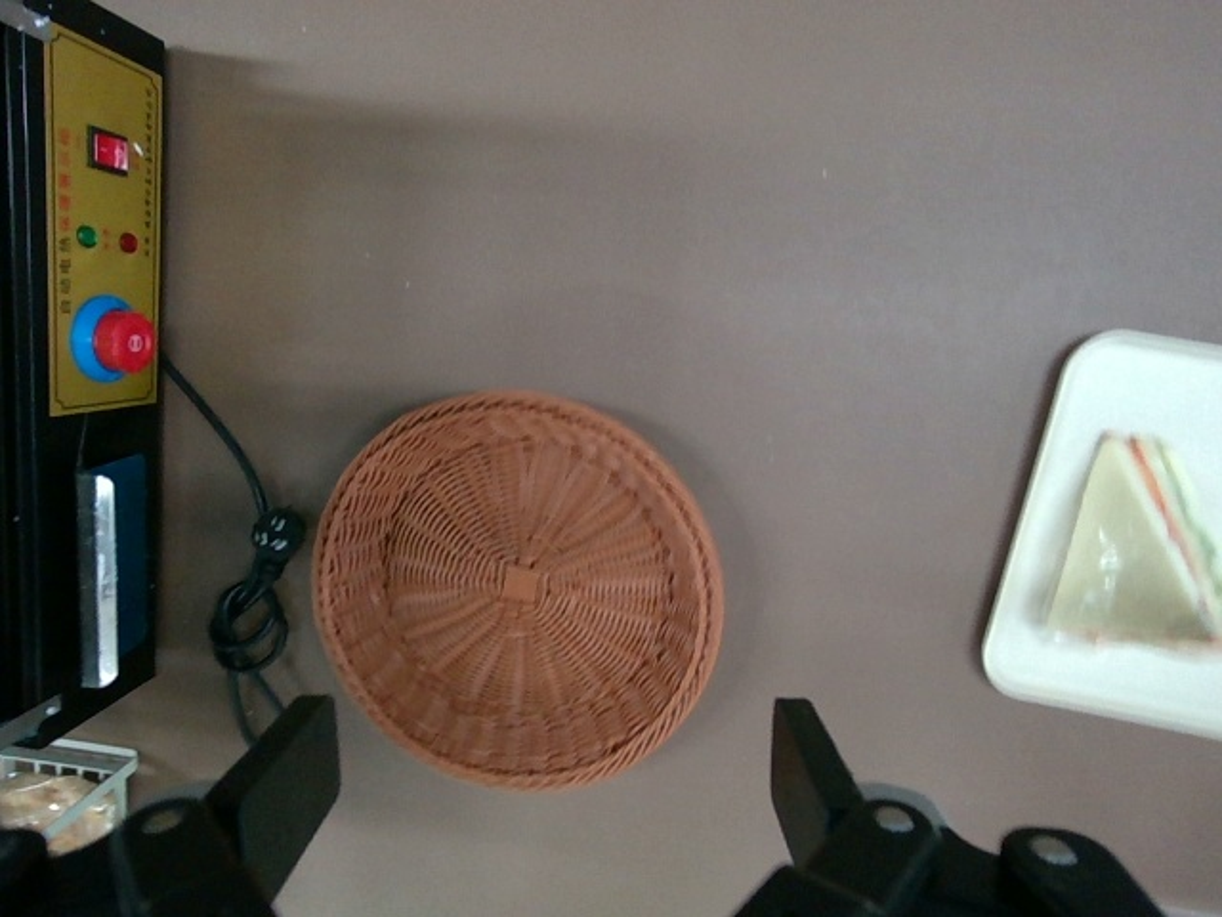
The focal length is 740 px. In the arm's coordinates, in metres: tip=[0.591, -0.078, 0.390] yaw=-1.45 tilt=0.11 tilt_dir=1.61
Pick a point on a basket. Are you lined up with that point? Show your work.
Basket: at (516, 583)
Spot straight below the gripper: (648, 470)
Offset right in the picture ≈ -0.101 m
Offset up in the picture ≈ -0.094 m
Picture right, in the arm's axes = (cos(yaw), sin(yaw)) = (cos(-1.45), sin(-1.45)) = (0.121, -0.993)
Picture up, in the arm's axes = (-sin(yaw), cos(yaw)) = (0.993, 0.121)
Move = offset right × picture right + offset up × picture up = -0.101 × (0.121, -0.993) + (-0.094) × (0.993, 0.121) = (-0.106, 0.089) m
New position = tip + move = (0.591, -0.078) + (-0.106, 0.089) = (0.485, 0.011) m
Length of the move = √((-0.106)² + 0.089²) = 0.138 m
Lined up (within 0.02 m)? 0.138 ≥ 0.02, so no
